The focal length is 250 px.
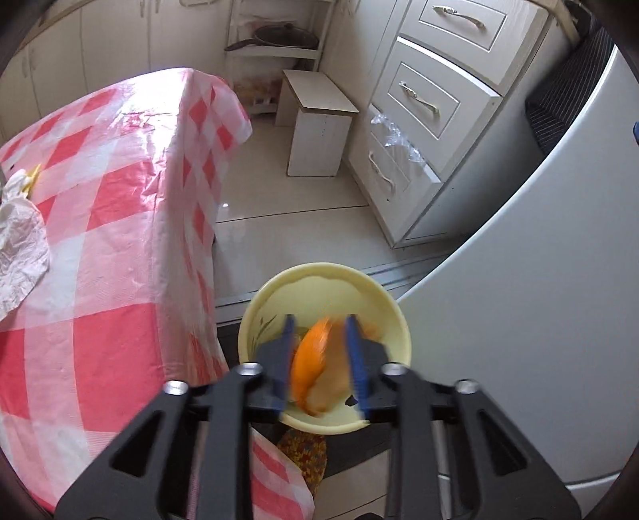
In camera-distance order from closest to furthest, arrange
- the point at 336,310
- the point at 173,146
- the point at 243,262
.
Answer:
the point at 173,146, the point at 336,310, the point at 243,262

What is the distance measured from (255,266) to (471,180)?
0.544 metres

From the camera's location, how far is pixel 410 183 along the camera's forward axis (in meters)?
0.516

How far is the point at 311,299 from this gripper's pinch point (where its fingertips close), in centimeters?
24.7

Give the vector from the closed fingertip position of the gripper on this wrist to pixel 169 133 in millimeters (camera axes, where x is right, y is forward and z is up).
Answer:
(-124, 27, 140)

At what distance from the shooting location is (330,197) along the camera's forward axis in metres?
0.767

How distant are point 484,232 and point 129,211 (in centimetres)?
32.7

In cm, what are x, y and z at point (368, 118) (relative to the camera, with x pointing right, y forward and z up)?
(14.1, 60.5, 40.0)

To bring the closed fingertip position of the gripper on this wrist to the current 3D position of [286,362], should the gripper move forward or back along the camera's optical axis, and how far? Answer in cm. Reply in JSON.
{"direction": "back", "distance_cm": 4.3}

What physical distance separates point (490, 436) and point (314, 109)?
2.317 feet

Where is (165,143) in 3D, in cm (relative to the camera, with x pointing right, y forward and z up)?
(-11.9, 15.0, 9.1)

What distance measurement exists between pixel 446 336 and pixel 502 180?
16.64 inches

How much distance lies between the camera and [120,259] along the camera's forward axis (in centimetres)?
9.8

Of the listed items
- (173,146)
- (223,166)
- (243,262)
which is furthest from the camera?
(243,262)

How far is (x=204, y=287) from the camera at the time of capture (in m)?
0.310

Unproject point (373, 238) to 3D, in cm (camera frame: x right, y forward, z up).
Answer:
(16.6, 72.1, 6.5)

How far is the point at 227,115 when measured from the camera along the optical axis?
423 millimetres

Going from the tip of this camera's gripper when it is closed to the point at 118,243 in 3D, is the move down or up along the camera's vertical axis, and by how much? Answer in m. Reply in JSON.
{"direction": "up", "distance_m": 0.044}

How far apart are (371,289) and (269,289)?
13.9cm

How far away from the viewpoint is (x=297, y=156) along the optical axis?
2.339ft

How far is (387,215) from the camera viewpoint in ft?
2.062

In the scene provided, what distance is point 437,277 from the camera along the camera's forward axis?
1.042ft

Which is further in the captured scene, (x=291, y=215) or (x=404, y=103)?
(x=291, y=215)

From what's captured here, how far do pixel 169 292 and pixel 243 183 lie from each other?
27.02 inches

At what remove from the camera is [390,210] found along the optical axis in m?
0.609

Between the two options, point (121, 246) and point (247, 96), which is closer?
point (121, 246)

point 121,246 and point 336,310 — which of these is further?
point 336,310
